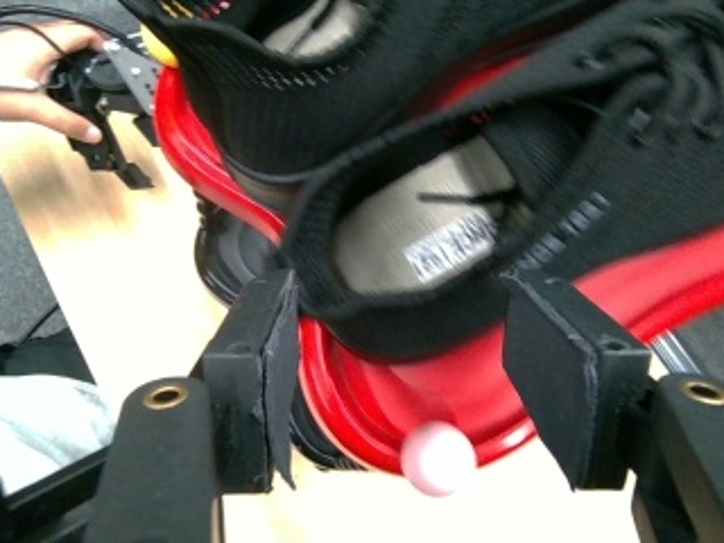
Query: If a robot used the pink ball's position as its estimate of where the black shoe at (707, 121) is, which way would that estimate be off in the image, right or left?
Result: left
Query: A curtain drawn across the picture starting from the left side would cover which first, the black shoe or the pink ball?
Result: the pink ball
Query: With y measured upward from the image's bottom edge, which of the black shoe or the pink ball comes first when sorting by y ascending?
Result: the pink ball
